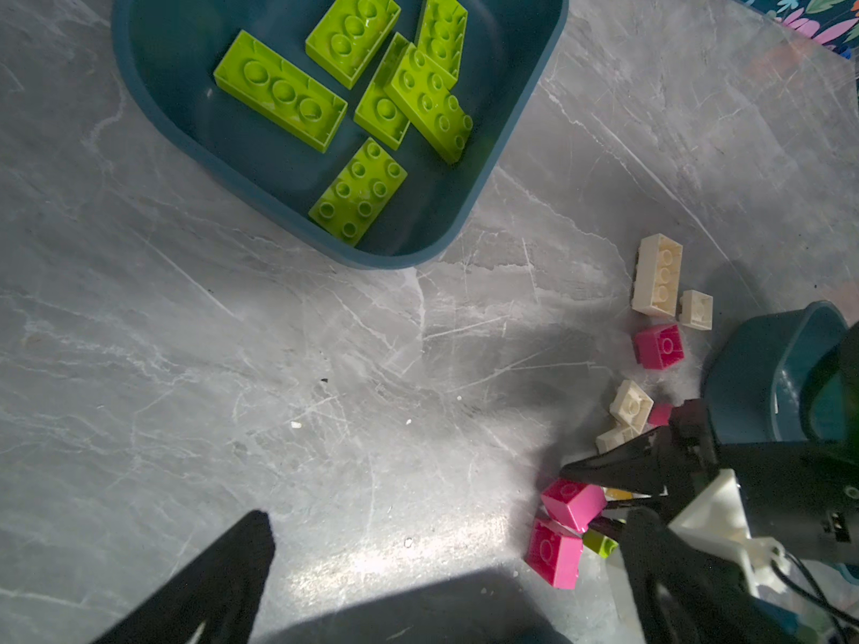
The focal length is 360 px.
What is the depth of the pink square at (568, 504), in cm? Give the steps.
True size ≈ 3.3 cm
Opposite edges: (556, 520), (586, 484)
Size in pixels = sqrt((586 - 556)^2 + (520 - 484)^2) = 47 px
Distance = focal length * true size / size in pixels = 360 * 3.3 / 47 = 25.3 cm
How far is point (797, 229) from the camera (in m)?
0.46
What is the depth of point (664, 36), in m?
0.38
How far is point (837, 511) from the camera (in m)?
0.18
